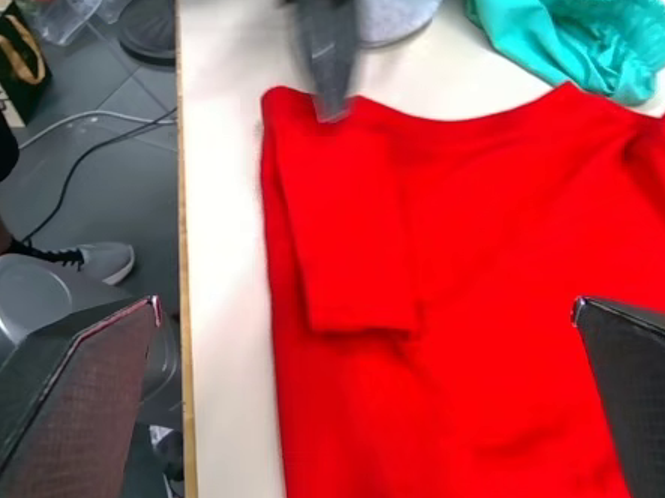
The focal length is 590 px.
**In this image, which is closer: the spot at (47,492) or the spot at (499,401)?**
The spot at (47,492)

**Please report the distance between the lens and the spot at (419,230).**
28.8 centimetres

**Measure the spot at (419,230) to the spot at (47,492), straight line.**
23.9 centimetres

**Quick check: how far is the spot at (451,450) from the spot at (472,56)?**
25.7 centimetres

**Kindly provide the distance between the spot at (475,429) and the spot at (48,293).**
31.6 centimetres

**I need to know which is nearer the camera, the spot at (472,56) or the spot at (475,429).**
The spot at (475,429)

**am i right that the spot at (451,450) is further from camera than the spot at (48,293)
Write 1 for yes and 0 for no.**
0

